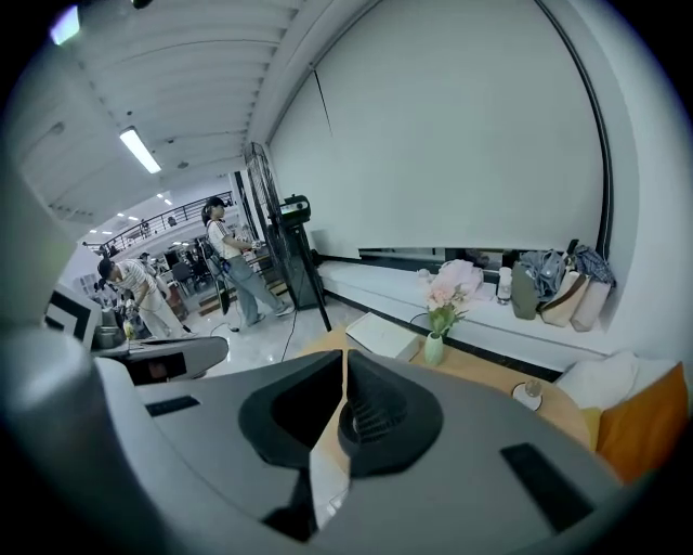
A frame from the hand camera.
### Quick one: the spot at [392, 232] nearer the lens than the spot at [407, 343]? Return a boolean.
False

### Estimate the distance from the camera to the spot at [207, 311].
Around 2.50 m

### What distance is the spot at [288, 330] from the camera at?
Around 1.65 m

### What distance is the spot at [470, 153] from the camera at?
Around 0.61 m

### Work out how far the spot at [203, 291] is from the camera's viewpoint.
Around 3.19 m

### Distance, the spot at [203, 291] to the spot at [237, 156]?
Around 3.22 m

